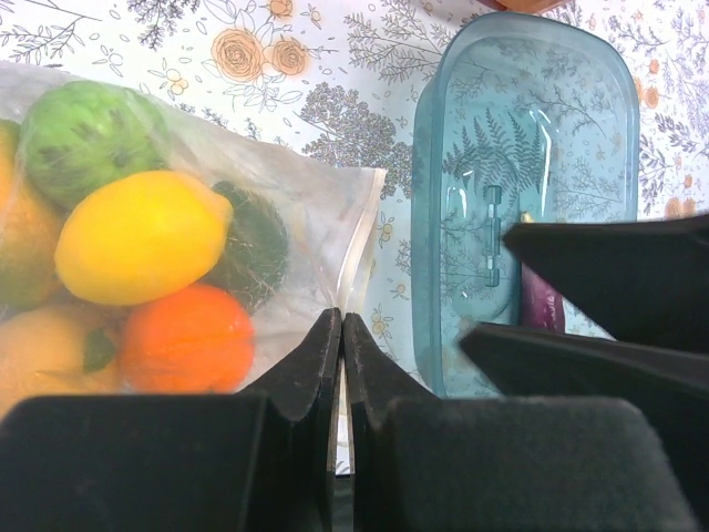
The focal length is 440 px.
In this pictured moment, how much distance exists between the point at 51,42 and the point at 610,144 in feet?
1.889

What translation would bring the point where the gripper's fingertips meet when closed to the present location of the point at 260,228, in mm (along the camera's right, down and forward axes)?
(-65, -50, 190)

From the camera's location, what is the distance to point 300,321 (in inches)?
14.38

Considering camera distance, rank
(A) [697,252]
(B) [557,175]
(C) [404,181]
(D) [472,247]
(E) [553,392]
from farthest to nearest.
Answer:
1. (B) [557,175]
2. (D) [472,247]
3. (C) [404,181]
4. (A) [697,252]
5. (E) [553,392]

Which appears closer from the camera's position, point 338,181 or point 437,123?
point 437,123

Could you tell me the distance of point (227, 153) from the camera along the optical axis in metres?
0.327

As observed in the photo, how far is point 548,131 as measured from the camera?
1.576 feet

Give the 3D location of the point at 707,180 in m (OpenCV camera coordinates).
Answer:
(0.536, -0.133, 0.636)

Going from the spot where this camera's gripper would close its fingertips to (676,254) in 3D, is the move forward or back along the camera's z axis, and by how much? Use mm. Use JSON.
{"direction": "forward", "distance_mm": 36}

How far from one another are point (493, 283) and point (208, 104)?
0.325 meters

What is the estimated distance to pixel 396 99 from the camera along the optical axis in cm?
39.2

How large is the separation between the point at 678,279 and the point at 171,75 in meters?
0.330

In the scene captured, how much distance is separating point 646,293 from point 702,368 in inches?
3.86

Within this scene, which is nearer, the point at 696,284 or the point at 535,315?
the point at 696,284

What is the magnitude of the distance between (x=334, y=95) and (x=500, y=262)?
0.243m

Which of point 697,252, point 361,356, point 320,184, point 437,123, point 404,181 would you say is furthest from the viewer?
point 404,181

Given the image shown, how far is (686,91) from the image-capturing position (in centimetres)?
59.2

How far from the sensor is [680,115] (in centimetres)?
59.1

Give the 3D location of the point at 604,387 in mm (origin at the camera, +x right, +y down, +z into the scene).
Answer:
(75, 34, 124)

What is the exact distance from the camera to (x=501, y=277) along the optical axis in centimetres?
46.6

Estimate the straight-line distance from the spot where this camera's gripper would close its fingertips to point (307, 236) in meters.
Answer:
0.222

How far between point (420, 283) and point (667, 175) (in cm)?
43.6

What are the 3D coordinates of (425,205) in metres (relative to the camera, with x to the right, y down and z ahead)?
(0.063, -0.051, 0.344)

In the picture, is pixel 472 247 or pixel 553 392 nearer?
pixel 553 392

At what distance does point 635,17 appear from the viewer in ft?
1.741

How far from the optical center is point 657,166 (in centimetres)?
57.7

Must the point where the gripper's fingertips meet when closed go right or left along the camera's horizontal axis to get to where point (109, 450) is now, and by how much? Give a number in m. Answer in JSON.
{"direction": "left", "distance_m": 0.016}
